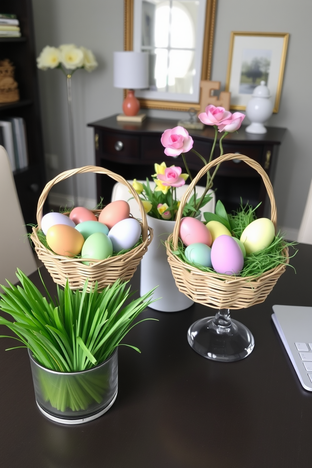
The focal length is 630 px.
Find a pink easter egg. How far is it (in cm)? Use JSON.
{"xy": [226, 256], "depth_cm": 91.7}
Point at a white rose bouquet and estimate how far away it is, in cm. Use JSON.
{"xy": [67, 58], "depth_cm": 239.0}
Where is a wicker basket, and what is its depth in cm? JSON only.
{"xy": [216, 281], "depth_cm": 89.0}
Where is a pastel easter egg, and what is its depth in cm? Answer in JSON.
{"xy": [64, 240], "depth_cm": 97.2}
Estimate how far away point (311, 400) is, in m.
0.921
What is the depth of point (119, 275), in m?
0.963
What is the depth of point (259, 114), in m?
2.179
